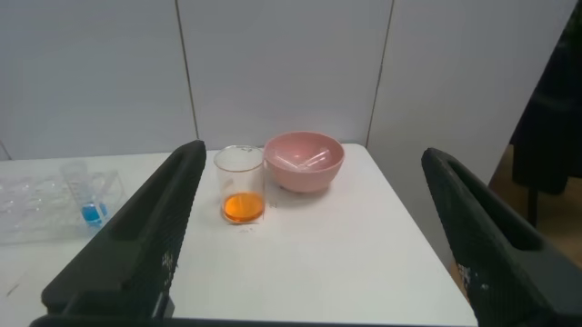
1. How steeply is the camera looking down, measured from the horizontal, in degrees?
33
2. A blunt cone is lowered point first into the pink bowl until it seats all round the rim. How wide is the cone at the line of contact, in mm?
141
